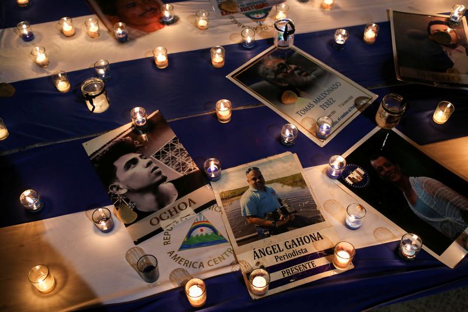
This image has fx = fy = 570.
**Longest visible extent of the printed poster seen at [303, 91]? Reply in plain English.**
My estimate is 0.36 m.

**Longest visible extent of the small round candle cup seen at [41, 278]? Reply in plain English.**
My estimate is 0.07 m.

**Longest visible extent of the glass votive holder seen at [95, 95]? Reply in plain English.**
My estimate is 0.10 m.

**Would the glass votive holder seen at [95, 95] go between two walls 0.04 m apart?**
Nope

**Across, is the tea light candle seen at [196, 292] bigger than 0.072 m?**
Nope

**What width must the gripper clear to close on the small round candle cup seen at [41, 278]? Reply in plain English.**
Approximately 0.05 m.

